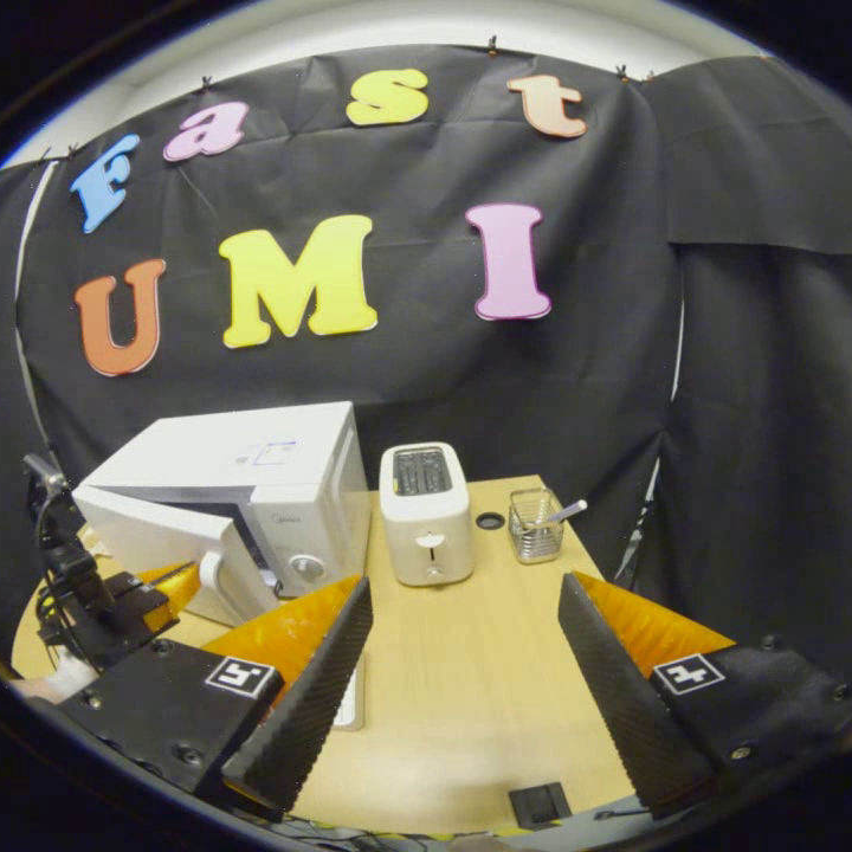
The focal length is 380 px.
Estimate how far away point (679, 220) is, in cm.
64.0
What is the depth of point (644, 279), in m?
0.760
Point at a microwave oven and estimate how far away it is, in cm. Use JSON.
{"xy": [246, 456], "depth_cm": 46.8}
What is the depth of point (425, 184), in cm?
66.8
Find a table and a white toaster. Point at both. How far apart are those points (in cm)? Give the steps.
Table: pixel (457, 697), depth: about 34.8 cm
White toaster: pixel (424, 515), depth: about 49.8 cm
Gap in the image plane: about 23.6 cm
Depth gap = 49.8 - 34.8 = 15.0 cm
Total distance = sqrt(gap in the image plane^2 + depth gap^2) = sqrt(23.6^2 + 15.0^2) = 28.0 cm
